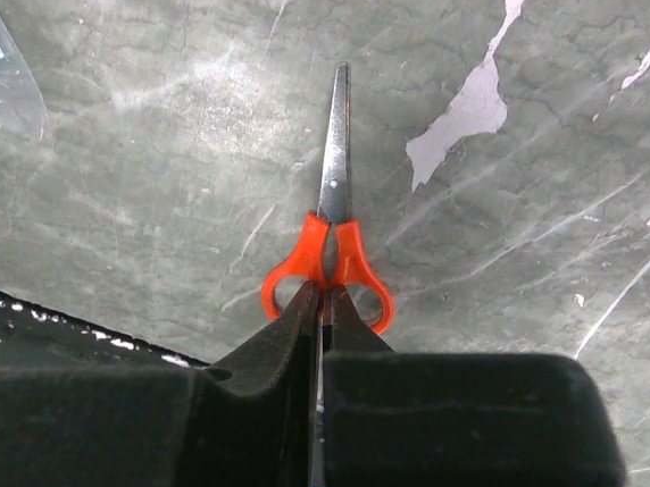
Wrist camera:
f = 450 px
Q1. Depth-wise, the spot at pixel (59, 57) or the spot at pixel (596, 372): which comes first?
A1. Closer: the spot at pixel (59, 57)

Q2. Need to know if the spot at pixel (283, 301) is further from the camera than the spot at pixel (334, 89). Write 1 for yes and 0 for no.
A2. 1

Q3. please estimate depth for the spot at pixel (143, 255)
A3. I'd say 15.5cm.

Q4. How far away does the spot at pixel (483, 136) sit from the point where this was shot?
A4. Close to 12.1cm.

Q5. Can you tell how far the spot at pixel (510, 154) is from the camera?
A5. Roughly 12.2cm from the viewpoint.

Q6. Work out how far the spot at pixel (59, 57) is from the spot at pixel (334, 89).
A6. Just about 7.4cm.

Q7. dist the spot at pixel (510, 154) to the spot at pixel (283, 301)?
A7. Estimated: 8.8cm.

